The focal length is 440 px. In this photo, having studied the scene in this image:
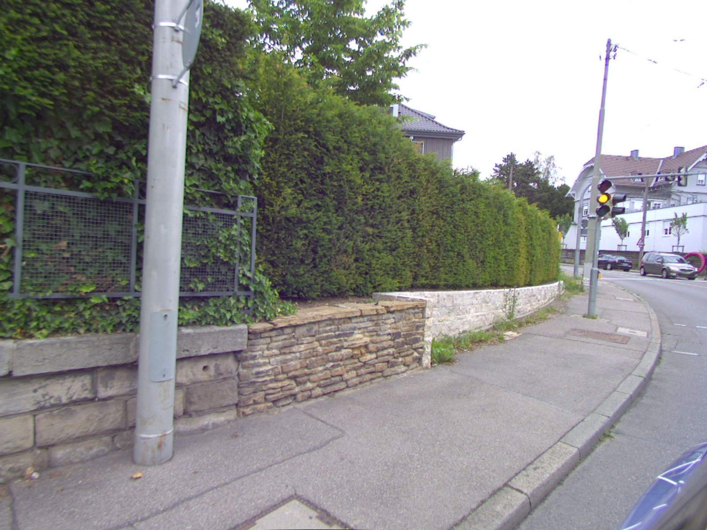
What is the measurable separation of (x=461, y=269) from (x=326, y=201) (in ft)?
13.3

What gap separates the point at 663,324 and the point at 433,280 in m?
6.75

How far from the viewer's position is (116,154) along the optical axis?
2915mm

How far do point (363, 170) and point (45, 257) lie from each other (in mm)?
4038

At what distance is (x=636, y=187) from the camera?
6020 cm

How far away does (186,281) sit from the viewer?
328cm

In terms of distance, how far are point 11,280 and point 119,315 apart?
66cm

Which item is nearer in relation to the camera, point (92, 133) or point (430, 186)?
point (92, 133)

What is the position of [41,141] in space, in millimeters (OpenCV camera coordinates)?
(-2011, -766, 2674)

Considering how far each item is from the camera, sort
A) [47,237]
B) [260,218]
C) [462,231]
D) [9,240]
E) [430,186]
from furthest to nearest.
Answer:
1. [462,231]
2. [430,186]
3. [260,218]
4. [47,237]
5. [9,240]

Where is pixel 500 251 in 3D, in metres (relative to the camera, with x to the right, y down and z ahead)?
(3.24, -0.31, 10.04)

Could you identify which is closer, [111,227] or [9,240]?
[9,240]

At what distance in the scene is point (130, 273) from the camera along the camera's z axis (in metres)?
2.95

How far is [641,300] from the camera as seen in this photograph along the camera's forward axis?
15289mm

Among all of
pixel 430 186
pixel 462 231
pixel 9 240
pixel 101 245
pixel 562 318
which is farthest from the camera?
pixel 562 318

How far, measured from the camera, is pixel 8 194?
8.38ft

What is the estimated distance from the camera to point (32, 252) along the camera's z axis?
255cm

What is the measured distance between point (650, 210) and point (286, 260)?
59086 mm

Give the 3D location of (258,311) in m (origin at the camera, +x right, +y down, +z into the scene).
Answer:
(-0.81, 0.38, 3.68)

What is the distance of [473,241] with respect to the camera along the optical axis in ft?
28.7

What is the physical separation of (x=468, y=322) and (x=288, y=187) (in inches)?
178

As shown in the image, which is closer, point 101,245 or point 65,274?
point 65,274

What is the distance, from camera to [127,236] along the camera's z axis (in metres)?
2.99
